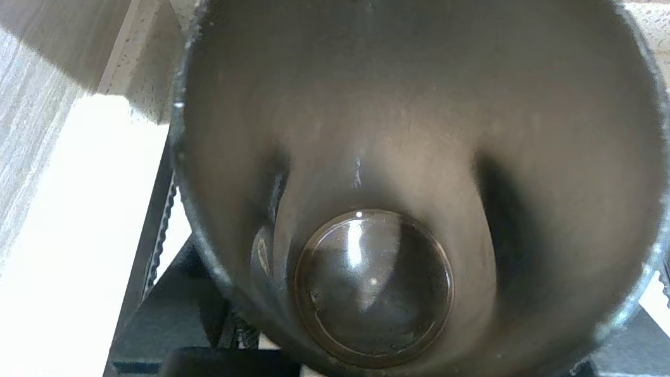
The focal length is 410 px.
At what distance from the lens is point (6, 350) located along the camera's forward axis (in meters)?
0.174

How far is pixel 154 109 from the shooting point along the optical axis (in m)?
0.269

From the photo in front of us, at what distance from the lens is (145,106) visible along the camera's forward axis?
25.9 centimetres

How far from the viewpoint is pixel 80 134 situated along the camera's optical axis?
217 mm

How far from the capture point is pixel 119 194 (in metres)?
0.229

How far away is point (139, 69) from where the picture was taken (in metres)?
0.251

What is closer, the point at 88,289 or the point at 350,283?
the point at 350,283

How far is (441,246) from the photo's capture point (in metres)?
0.160

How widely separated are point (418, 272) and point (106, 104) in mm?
193

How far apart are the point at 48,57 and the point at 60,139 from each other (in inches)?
1.59

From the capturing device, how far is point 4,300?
175 millimetres

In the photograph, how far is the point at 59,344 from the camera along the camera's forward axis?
190 millimetres

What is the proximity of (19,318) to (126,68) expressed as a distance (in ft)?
0.469

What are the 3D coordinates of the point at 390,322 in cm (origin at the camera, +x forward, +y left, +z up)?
(14.9, -2.0, -4.9)

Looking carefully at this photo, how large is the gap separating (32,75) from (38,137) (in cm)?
2.8

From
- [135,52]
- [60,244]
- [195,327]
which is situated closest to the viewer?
[195,327]

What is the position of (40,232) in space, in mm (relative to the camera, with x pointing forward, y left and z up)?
(190, 135, -20)

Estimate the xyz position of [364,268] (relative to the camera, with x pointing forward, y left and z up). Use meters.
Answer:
(0.164, -0.012, -0.032)

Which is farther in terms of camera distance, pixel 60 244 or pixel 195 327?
pixel 60 244

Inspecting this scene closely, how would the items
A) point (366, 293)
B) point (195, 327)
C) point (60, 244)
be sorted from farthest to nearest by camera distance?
point (60, 244) → point (366, 293) → point (195, 327)

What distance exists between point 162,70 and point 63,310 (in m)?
0.163

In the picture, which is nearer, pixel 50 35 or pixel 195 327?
pixel 195 327

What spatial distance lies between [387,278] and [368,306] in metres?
0.013
